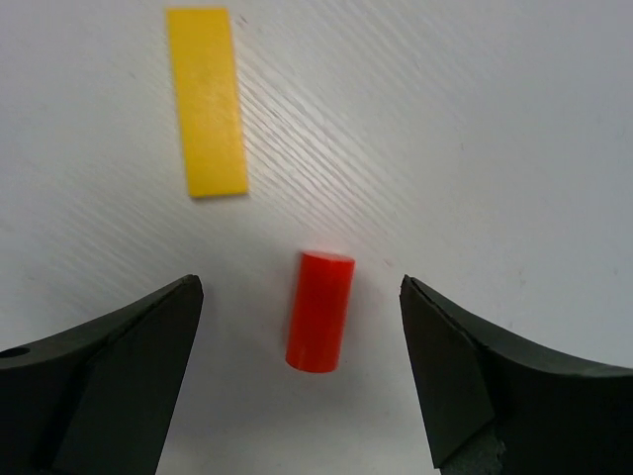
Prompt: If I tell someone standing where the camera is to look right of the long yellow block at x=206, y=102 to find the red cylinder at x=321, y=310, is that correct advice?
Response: Yes

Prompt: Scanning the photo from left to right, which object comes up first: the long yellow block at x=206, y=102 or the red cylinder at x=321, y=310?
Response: The long yellow block

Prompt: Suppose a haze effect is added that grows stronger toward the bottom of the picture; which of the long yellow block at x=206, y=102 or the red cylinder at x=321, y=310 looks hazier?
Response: The red cylinder

